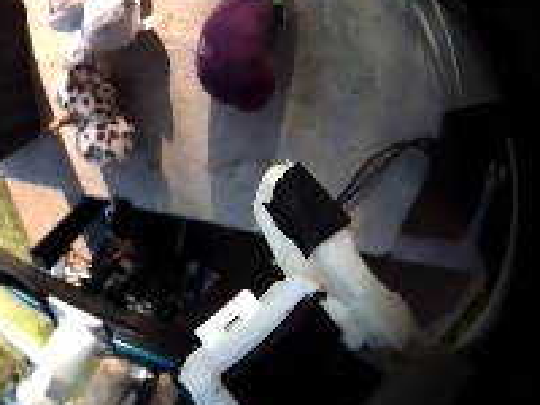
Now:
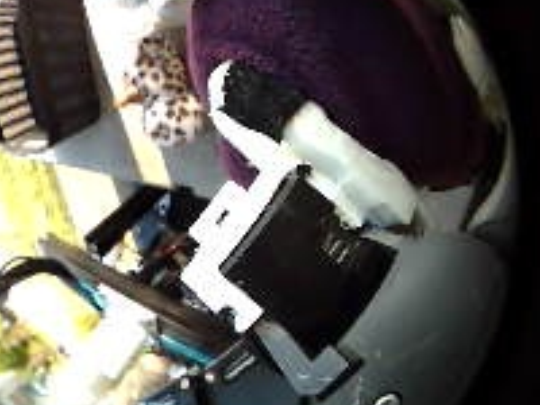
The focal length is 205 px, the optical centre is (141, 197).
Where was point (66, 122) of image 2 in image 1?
[5, 142]
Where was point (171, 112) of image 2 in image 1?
[101, 134]
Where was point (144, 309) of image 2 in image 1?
[97, 319]
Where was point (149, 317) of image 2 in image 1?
[100, 323]
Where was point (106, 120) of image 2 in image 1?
[47, 136]
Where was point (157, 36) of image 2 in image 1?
[88, 62]
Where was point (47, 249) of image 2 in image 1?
out of view
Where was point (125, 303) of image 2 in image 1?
[78, 312]
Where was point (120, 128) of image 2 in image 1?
[60, 144]
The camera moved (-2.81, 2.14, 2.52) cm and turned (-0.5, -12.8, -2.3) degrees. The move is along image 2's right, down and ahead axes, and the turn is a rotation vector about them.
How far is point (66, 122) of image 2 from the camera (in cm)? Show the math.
Match in image 1: (5, 142)
Lens distortion: too large to triangulate
Estimated depth ≈ 33.6 cm
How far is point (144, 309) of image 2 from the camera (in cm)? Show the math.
Match in image 1: (97, 319)
Lens distortion: too large to triangulate
Estimated depth ≈ 32.9 cm
